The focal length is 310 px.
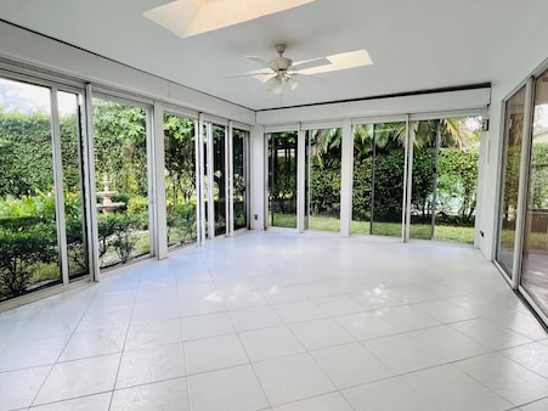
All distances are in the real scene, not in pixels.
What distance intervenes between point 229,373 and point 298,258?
311 centimetres

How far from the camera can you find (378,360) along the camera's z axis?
2358 millimetres

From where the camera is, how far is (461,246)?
5952 mm

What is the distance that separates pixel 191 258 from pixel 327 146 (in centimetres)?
392

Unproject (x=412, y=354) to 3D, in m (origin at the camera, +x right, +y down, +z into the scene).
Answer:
(1.05, 1.13, 2.44)

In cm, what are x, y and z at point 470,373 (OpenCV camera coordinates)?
(135, 115, 221)

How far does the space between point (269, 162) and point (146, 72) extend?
376 cm

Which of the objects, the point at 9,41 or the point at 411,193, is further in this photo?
the point at 411,193

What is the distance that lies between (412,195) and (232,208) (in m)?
3.77

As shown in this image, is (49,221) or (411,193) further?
(411,193)

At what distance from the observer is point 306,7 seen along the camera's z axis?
2735mm

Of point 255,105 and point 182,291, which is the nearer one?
point 182,291

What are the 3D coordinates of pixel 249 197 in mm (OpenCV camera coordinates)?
(-618, -199, 7735)

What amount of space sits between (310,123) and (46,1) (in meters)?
5.19

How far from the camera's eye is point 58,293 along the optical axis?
3.65 meters

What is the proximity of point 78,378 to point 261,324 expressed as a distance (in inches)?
57.4

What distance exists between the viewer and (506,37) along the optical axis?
3396 millimetres

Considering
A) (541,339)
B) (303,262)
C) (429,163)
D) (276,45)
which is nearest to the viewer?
(541,339)

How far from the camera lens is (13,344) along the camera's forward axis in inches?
100

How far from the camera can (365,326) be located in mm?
2867

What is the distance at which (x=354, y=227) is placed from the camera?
699cm

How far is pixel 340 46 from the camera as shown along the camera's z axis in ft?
11.8

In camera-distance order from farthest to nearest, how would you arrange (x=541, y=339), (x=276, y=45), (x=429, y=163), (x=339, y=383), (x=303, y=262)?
1. (x=429, y=163)
2. (x=303, y=262)
3. (x=276, y=45)
4. (x=541, y=339)
5. (x=339, y=383)
